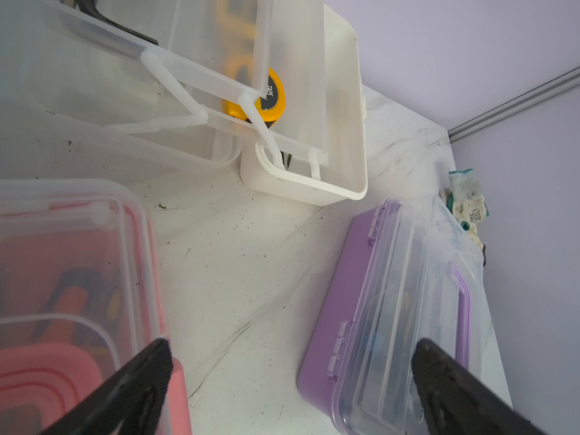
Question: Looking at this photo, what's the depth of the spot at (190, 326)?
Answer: 9.2in

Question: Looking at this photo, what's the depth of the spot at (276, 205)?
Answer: 12.4in

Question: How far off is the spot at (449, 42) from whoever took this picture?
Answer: 17.4in

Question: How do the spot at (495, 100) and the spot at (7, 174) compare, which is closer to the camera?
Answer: The spot at (7, 174)

